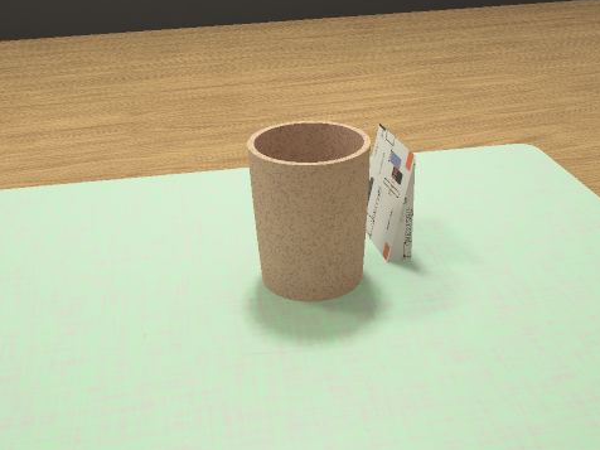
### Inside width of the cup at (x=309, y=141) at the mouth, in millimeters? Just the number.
57

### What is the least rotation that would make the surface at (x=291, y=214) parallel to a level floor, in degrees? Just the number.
87

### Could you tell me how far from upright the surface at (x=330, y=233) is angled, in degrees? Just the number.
3

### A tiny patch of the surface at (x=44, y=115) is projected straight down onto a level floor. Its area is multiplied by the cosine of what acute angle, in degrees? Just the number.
0

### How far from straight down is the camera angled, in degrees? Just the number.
63

